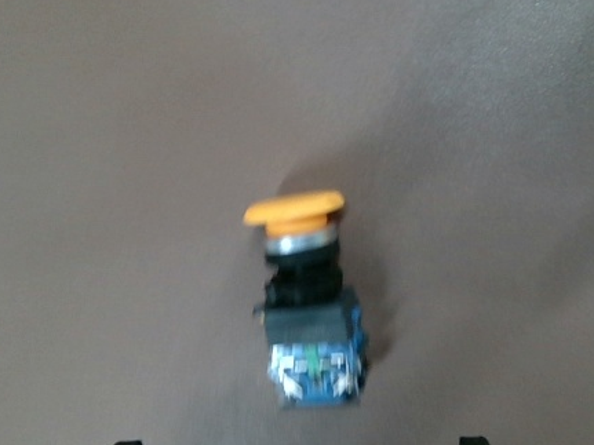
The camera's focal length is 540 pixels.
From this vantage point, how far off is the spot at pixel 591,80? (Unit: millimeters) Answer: The camera is 187 mm from the spot at pixel 591,80.
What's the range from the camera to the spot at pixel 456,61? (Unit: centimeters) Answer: Somewhere near 20.0 cm.
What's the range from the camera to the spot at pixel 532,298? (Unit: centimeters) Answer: The depth is 20.0 cm.
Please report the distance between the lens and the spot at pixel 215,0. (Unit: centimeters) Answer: 22.3 cm, roughly.
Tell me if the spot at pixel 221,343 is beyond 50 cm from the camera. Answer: No
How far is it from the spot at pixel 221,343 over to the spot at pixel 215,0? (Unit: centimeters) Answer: Approximately 14.5 cm.
